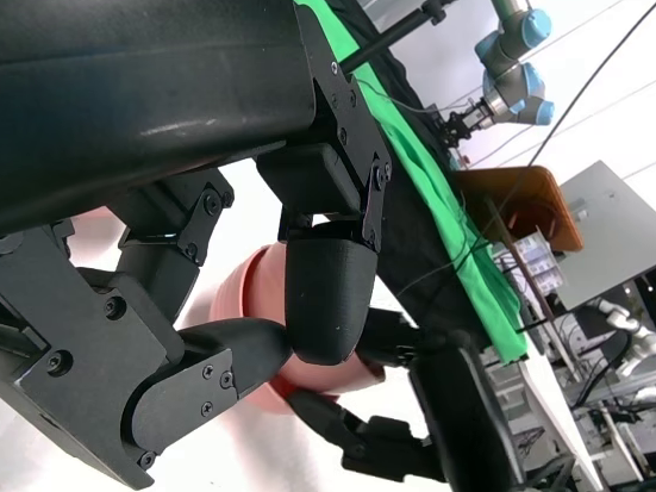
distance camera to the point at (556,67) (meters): 1.955
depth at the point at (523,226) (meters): 1.176
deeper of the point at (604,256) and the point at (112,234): point at (604,256)
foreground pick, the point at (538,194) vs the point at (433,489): point at (433,489)
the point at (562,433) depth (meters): 1.342
